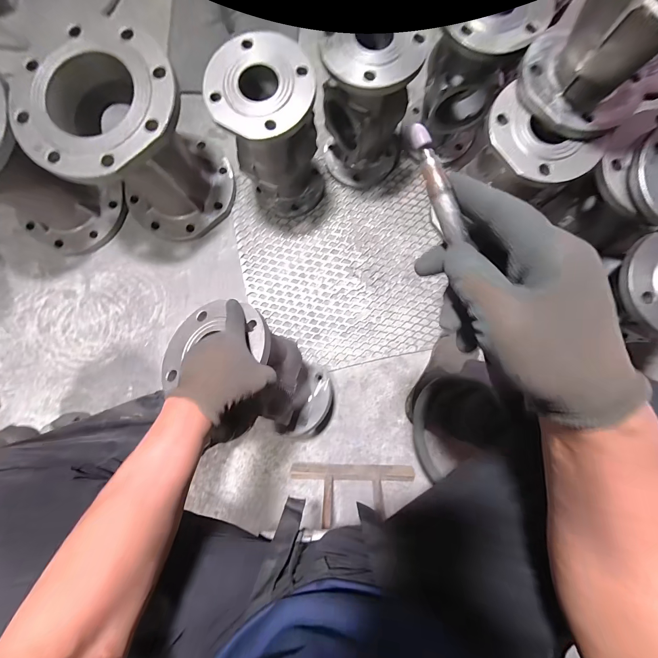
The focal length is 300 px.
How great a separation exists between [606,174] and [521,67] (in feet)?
0.686

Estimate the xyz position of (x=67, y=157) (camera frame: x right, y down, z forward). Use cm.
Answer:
(-44.3, -29.0, 50.2)

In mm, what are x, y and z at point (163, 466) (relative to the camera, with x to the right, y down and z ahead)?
(-162, 134, 289)

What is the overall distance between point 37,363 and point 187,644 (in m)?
0.816

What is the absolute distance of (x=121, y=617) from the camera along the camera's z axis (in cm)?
23.7

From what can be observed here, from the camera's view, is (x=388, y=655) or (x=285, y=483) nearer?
(x=388, y=655)

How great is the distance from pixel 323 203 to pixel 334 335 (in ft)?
1.130

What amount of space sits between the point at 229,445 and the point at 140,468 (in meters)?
0.496

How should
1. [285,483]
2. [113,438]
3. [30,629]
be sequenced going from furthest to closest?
[285,483] → [113,438] → [30,629]

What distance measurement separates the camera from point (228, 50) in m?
0.469

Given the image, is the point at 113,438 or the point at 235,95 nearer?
the point at 113,438

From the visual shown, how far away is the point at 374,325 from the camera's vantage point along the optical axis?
745mm

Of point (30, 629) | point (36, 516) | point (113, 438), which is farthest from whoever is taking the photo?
point (113, 438)

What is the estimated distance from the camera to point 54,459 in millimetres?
333

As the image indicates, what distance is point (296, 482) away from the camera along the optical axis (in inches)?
28.95

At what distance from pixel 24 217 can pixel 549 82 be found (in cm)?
115.2

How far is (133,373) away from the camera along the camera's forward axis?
0.778 meters

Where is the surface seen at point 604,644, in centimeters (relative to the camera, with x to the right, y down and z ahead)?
(18.6, 21.3, 20.0)

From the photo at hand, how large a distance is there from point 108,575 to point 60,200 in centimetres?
82.8

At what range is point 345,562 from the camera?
0.339 meters

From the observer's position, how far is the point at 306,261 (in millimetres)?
768

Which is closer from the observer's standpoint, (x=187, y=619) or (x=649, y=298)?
(x=187, y=619)

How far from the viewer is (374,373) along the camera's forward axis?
28.98 inches
